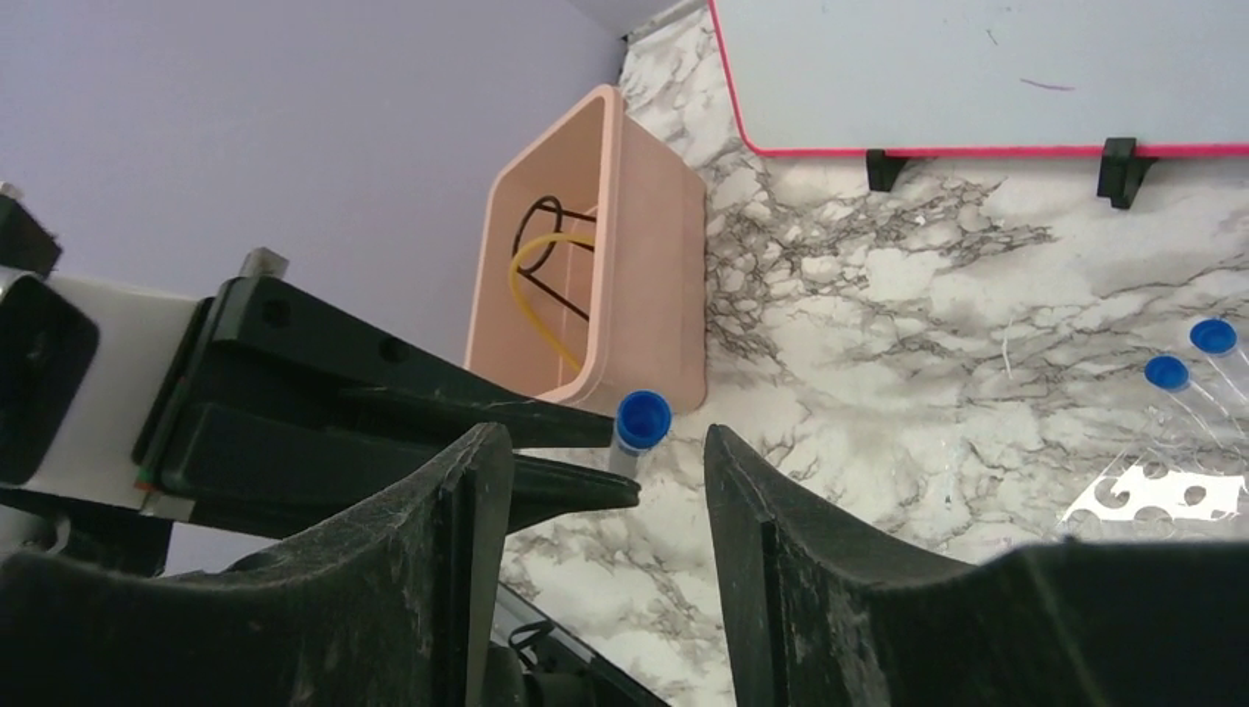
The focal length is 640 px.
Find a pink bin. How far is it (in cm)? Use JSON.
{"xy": [626, 346], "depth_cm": 49.7}
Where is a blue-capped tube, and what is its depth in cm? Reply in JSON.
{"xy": [644, 413], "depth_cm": 15.7}
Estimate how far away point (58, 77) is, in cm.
55.5
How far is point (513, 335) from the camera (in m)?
0.655
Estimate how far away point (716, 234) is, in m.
0.616
